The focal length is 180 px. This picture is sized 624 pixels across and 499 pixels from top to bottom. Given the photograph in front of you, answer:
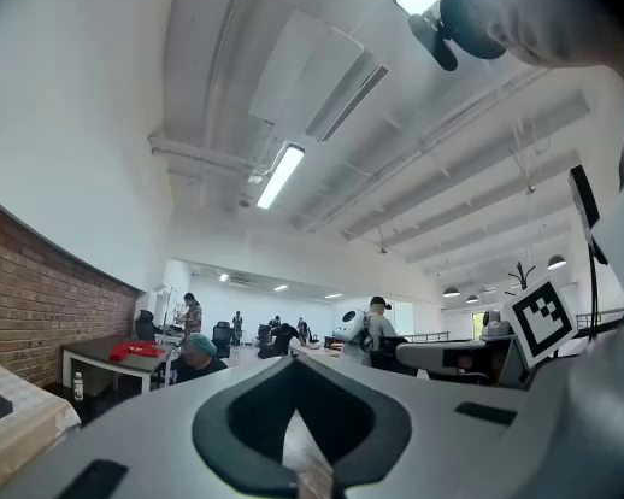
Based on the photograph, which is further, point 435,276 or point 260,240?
point 435,276

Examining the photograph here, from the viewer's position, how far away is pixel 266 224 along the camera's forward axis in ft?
13.10

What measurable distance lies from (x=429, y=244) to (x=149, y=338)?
657.3 cm

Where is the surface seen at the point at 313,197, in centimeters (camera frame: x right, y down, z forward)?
(4.4, -101.2, 348.6)

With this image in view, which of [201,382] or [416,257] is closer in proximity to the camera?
[201,382]

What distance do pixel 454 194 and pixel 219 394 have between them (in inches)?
167.59

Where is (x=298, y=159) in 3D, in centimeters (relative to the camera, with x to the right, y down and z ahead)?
(-13.8, -100.2, 194.3)

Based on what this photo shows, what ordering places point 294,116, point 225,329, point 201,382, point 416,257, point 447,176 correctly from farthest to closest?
point 416,257
point 225,329
point 447,176
point 294,116
point 201,382

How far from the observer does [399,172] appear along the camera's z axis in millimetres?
2815

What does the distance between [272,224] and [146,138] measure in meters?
2.96

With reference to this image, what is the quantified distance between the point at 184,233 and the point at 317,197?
2.64 meters

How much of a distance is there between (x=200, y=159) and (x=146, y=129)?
2.163 ft

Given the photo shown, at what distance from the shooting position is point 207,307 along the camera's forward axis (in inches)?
179.07

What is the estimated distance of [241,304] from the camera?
507.8 cm

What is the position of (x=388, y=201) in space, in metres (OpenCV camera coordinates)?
(1.555, -0.979, 3.605)

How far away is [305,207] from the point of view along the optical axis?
382.5 centimetres

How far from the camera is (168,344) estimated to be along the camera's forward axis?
2095 millimetres

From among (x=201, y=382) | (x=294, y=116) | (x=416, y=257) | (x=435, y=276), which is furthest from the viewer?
(x=435, y=276)

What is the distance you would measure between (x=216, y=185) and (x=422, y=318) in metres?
6.58

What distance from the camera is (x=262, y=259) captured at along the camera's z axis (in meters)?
3.68

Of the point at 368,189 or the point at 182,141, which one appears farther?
the point at 368,189

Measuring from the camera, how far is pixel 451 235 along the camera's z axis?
4.27 meters

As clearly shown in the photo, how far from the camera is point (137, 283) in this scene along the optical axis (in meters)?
1.84
